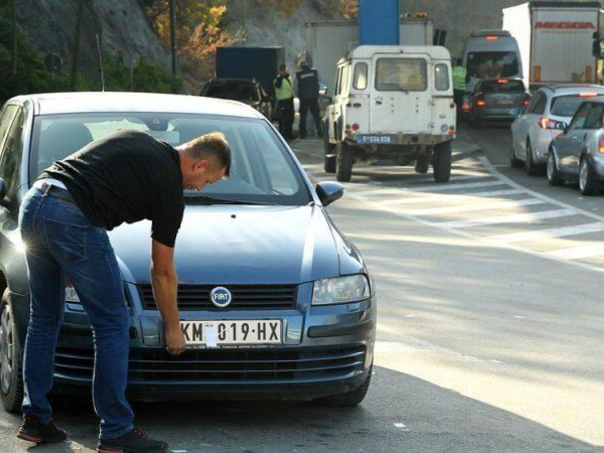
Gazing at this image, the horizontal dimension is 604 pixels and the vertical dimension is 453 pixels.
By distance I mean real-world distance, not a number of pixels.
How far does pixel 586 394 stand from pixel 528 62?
36.0 metres

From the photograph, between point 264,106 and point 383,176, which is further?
point 264,106

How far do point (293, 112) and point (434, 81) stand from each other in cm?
1334

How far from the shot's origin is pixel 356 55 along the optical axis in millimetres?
27492

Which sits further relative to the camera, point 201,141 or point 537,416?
point 537,416

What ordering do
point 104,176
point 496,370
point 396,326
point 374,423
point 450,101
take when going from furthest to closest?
1. point 450,101
2. point 396,326
3. point 496,370
4. point 374,423
5. point 104,176

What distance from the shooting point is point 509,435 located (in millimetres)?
7120

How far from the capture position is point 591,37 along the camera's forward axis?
1686 inches

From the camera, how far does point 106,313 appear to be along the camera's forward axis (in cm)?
628

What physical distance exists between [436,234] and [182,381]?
11.3 metres

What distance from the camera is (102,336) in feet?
20.6

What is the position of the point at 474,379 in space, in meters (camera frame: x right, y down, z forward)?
(0.94, 0.84, 8.58)

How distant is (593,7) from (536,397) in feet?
117

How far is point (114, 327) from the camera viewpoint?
629 cm

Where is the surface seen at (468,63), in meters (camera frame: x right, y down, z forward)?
(5.39, -5.26, 50.70)

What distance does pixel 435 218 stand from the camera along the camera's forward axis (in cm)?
2019

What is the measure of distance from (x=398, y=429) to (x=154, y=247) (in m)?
1.60

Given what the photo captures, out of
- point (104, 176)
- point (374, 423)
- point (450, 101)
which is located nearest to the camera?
point (104, 176)

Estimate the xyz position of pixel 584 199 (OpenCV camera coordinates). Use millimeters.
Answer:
(4134, -390, 23008)

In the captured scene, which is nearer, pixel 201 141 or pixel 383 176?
pixel 201 141

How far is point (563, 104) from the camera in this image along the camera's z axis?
27067 mm

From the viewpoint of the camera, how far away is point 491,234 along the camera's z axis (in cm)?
1801

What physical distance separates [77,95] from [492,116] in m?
35.4
